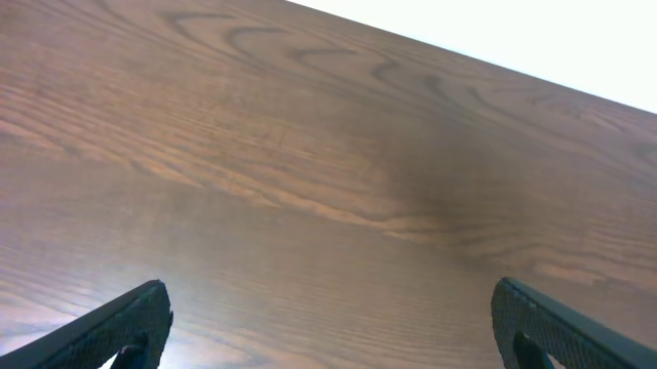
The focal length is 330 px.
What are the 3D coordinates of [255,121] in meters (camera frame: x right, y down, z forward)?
(-0.101, -0.088, 0.477)

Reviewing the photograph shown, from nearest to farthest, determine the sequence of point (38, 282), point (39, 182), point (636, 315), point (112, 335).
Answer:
point (112, 335) < point (38, 282) < point (39, 182) < point (636, 315)

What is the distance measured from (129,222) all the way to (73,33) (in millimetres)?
299

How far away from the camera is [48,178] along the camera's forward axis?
40.6 cm

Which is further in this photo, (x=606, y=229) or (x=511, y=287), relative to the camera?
(x=606, y=229)

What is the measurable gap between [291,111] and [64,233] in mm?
323

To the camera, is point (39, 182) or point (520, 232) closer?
point (39, 182)

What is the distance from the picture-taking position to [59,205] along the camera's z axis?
0.399 meters

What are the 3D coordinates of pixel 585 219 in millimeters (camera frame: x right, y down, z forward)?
(409, 58, 519)

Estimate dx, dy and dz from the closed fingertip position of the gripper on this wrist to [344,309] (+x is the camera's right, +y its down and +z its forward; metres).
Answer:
(0.024, 0.123, 0.321)

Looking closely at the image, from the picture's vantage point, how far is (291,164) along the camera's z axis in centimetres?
46.5

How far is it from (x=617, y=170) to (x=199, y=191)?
2.210ft

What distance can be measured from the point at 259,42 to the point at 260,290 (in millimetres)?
371

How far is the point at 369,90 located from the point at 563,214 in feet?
1.181

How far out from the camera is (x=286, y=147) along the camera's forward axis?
0.473 meters

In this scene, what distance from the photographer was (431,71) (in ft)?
1.841

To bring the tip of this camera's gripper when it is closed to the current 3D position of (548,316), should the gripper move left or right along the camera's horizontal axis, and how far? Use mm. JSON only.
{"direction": "right", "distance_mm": 49}

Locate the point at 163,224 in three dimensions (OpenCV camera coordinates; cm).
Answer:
(-20.1, 5.2, 41.2)

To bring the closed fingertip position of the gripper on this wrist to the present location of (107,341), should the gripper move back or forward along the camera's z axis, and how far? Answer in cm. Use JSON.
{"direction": "back", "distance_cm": 2.4}

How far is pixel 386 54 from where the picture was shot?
55.5 cm

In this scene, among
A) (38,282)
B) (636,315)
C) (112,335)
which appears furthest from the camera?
(636,315)

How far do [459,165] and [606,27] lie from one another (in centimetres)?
29.6

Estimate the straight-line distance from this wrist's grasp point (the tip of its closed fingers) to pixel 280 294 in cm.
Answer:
33.5

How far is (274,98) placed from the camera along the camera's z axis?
49.4cm

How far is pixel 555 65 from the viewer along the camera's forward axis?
1.868ft

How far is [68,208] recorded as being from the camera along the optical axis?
15.73 inches

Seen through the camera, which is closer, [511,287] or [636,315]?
[511,287]
